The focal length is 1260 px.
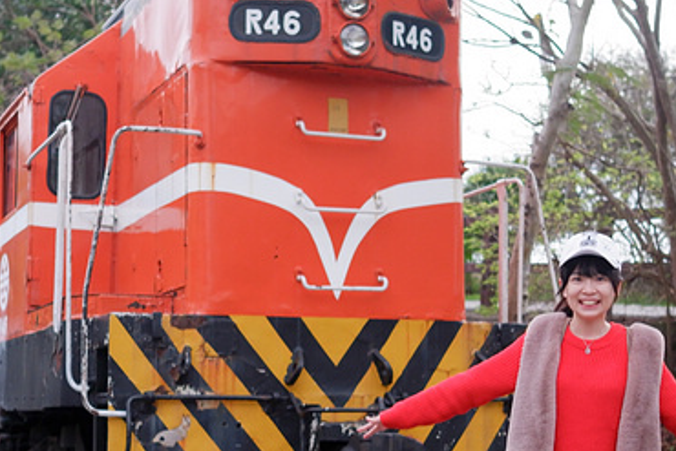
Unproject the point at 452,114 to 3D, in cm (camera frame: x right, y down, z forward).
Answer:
(62, -60, 689)

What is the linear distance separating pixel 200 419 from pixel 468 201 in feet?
49.8

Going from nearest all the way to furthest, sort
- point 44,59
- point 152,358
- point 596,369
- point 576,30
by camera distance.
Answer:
point 596,369 → point 152,358 → point 576,30 → point 44,59

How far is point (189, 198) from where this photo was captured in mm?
6342

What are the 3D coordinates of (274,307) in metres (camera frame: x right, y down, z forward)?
(-0.31, 0.41, 6.27)

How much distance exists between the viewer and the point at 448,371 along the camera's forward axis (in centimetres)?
632

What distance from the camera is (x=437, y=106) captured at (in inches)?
269

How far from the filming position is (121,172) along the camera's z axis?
7.26 m

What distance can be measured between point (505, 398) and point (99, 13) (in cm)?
1581

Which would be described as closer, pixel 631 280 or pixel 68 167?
pixel 68 167

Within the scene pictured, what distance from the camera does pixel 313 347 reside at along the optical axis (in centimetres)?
611

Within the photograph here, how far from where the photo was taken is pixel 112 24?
7.86m

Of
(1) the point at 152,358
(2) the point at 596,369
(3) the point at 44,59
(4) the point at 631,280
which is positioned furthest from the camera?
(3) the point at 44,59

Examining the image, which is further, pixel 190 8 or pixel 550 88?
pixel 550 88

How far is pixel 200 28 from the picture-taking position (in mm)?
6393

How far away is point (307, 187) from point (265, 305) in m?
0.66

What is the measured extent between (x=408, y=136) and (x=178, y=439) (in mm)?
2067

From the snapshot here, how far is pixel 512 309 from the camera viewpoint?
9615mm

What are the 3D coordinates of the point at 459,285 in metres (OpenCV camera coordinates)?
(0.66, 0.33, 6.81)

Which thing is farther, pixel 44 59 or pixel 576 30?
pixel 44 59

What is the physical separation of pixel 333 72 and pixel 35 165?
74.9 inches

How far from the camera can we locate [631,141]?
17.3 meters

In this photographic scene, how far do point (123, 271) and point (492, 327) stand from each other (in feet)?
6.93
